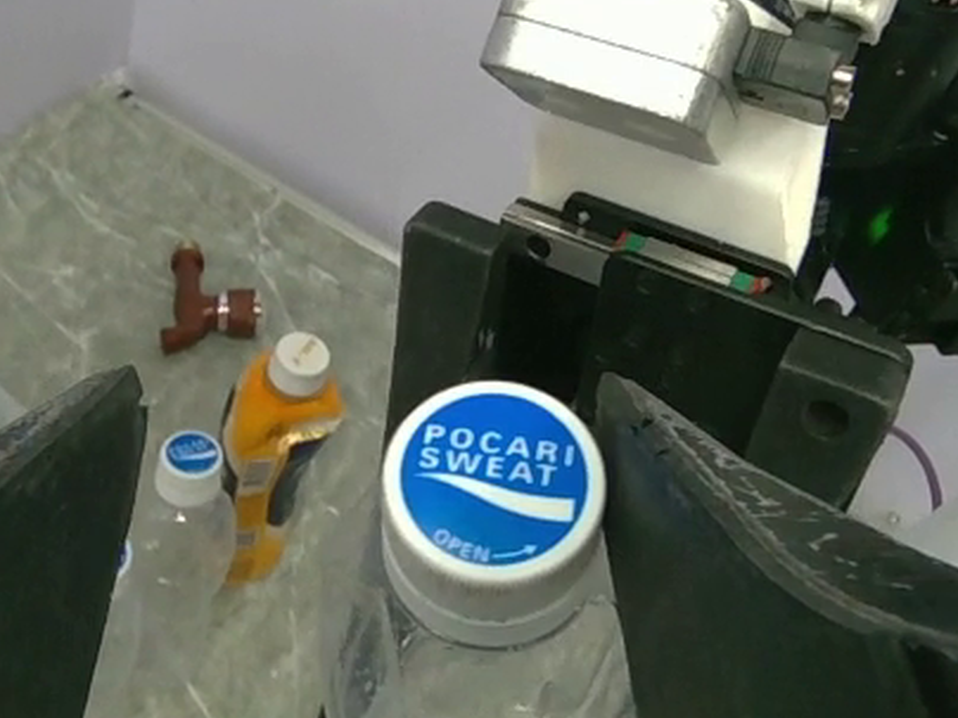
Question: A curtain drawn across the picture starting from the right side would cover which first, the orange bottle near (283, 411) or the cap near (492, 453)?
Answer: the cap

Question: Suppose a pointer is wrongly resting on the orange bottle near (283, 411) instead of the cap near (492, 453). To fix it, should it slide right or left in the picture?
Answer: right

